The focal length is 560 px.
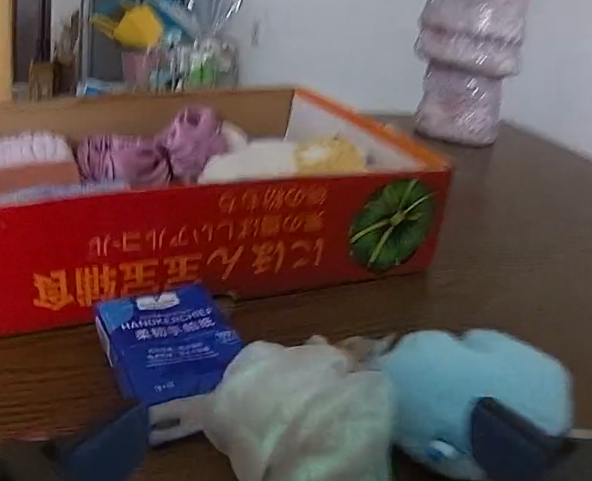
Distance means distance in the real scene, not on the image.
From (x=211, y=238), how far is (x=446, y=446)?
0.15 metres

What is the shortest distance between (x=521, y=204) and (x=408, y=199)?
0.23 metres

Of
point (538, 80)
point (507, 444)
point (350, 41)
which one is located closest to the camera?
point (507, 444)

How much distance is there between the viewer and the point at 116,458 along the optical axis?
11.0cm

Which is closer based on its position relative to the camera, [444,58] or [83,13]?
[444,58]

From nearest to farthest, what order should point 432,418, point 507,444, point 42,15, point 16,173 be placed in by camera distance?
point 507,444, point 432,418, point 16,173, point 42,15

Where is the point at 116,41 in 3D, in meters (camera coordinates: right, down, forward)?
(-0.913, -1.015, 2.632)

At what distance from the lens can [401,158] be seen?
0.37 meters

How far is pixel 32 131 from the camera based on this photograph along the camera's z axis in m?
0.41

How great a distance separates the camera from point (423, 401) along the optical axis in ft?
0.64

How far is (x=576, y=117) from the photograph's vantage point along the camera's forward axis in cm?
74.3

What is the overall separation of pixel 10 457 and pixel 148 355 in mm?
129

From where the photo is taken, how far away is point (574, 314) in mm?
324

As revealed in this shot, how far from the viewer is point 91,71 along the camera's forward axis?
2.85m

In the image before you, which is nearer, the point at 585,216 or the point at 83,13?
the point at 585,216

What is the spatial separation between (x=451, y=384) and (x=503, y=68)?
535mm

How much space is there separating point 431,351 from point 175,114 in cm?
32.4

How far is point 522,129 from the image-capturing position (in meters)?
0.81

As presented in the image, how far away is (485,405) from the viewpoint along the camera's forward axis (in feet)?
0.40

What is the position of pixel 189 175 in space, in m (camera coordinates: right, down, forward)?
(-0.081, -0.050, 0.424)

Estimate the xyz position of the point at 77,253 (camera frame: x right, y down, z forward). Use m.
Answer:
(-0.101, 0.005, 0.246)

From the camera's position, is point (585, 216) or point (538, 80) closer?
point (585, 216)

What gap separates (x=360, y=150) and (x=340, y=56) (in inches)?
42.78
